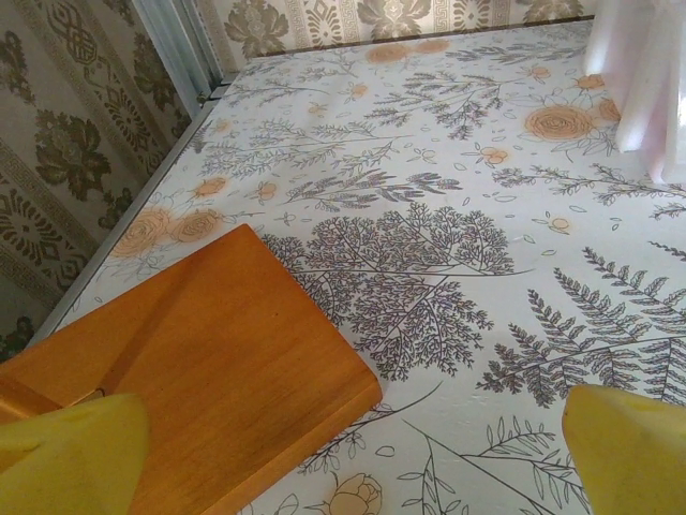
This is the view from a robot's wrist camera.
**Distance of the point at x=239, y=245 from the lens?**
About 0.218 m.

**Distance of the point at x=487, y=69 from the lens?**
About 0.330 m.

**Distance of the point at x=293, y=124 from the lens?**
About 0.327 m.

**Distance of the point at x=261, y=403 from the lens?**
About 0.157 m.

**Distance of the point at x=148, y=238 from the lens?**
About 0.266 m.

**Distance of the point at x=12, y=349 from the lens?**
About 0.285 m.

